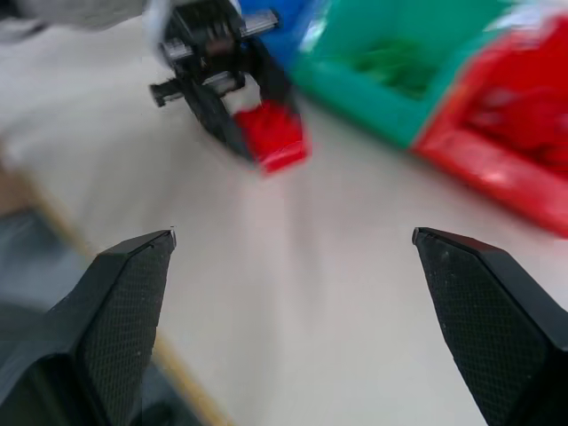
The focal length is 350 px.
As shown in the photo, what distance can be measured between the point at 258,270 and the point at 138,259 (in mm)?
150

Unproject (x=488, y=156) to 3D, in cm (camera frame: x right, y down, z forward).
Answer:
(13.8, -3.7, 23.0)

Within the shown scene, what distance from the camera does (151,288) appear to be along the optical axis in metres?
0.08

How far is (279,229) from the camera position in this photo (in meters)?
0.24

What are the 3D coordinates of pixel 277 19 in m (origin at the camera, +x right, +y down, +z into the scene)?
(-0.002, -0.132, 0.237)

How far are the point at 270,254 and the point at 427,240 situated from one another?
5.66 inches

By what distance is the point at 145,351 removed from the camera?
78 millimetres

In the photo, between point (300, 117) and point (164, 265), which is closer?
point (164, 265)

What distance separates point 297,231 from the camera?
24.3cm

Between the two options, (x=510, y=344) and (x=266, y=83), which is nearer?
(x=510, y=344)

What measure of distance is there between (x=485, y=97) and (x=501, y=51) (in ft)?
0.12

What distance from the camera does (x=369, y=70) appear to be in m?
0.30

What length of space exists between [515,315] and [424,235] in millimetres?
39

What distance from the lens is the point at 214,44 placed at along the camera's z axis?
0.695 ft

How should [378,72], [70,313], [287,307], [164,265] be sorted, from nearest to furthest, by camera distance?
[70,313] → [164,265] → [287,307] → [378,72]

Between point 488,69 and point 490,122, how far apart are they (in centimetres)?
4.0

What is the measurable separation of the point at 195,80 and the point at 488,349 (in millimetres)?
213

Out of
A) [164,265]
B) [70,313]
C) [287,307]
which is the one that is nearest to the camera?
[70,313]

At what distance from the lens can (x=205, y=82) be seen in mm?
231

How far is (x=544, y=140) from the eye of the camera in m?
0.23

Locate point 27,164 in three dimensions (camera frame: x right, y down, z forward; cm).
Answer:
(-20.5, -3.9, 28.2)

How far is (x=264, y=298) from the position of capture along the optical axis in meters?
0.21
